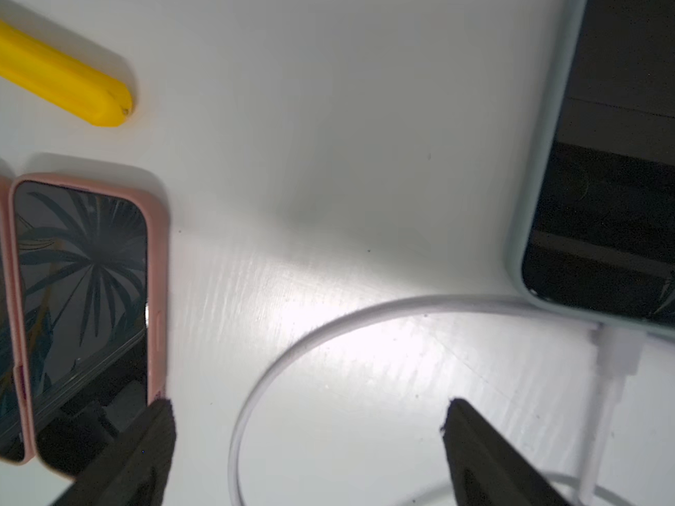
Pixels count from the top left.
Q: How big is the sideways gap from the hand to the phone seen at <655, 139>, and which way? Answer in centimetres.
A: Right 9.6 centimeters.
Q: In the gripper frame, how far must I translate up or down so I'm aligned with the phone seen at <655, 139>? Answer in centimetres.
A: Up 6.3 centimeters.
Q: How far in front of the end effector tip, along its axis, is the phone seen at <655, 139>? Answer in centimetres.
A: 3.4 centimeters.
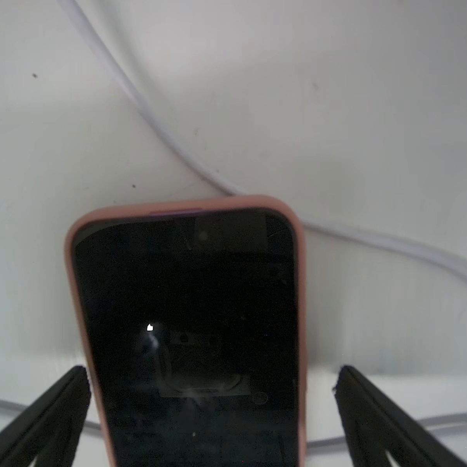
Q: How big is the sideways gap from the hand to the pink-cased phone, and which way? Answer in centimetres.
A: Left 0.8 centimeters.
Q: In the gripper frame, how far must I translate up or down so I'm aligned with the pink-cased phone? Answer in centimetres.
A: Up 2.6 centimeters.
